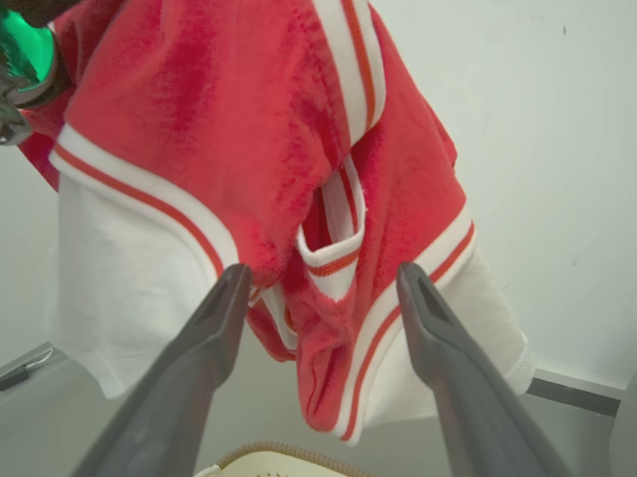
Prompt: depth from camera for the spot at pixel (591, 174)
(Unit: m) Leave out the unit.
Response: 0.463

Prompt: distance camera the spot at pixel (24, 407)
(Unit: m) Leave out the unit.
Response: 0.731

Prompt: In this picture, how far from the camera is the spot at pixel (586, 329) in m? Leave out the unit.
Response: 0.541

Prompt: What's the length of the vector from the spot at pixel (24, 407) to the spot at pixel (586, 329) in m? Leave out the unit.
Response: 1.032

Prompt: what depth is the spot at pixel (603, 35) at
(Unit: m) Leave out the unit.
Response: 0.401

Prompt: Depth reading at the spot at pixel (555, 361) in m? Leave out the unit.
Response: 0.588

Prompt: How much distance separates the camera from the spot at pixel (524, 106) in m? Leave out the unit.
Response: 0.475

Prompt: quick q: the spot at pixel (501, 140) under 0.2 m from the cam? Reply YES or NO.
Response: NO

